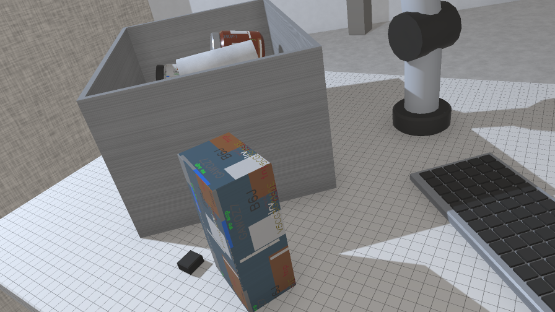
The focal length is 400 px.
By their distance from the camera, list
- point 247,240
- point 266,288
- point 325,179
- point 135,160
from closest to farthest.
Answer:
point 247,240
point 266,288
point 135,160
point 325,179

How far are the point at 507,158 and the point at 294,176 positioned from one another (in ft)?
1.060

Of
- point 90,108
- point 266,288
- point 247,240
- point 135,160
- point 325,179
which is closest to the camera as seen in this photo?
point 247,240

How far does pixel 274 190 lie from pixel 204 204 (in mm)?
73

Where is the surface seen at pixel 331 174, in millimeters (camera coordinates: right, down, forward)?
(80, 28, 589)

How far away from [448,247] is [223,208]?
11.08 inches

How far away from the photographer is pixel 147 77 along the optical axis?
2.802 ft

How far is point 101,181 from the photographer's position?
0.734m

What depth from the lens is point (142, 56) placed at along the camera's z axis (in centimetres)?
83.0

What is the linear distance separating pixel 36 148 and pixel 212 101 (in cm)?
76.9

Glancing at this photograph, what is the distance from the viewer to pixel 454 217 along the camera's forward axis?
19.35 inches

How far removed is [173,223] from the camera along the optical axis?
57.7 cm

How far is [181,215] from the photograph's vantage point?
1.877 feet

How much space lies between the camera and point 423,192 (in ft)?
1.813

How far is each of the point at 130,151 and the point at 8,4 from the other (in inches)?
27.67

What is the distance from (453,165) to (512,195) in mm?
92

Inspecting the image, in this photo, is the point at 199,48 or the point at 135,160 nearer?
the point at 135,160

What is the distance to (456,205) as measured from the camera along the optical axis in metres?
0.505

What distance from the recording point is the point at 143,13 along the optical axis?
123.9 cm

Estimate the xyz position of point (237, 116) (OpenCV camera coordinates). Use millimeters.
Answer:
(-52, -52, 513)

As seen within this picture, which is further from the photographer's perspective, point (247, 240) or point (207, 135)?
point (207, 135)

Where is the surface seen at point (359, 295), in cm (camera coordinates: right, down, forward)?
(9.0, 15.3, 43.5)

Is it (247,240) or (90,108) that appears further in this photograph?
(90,108)
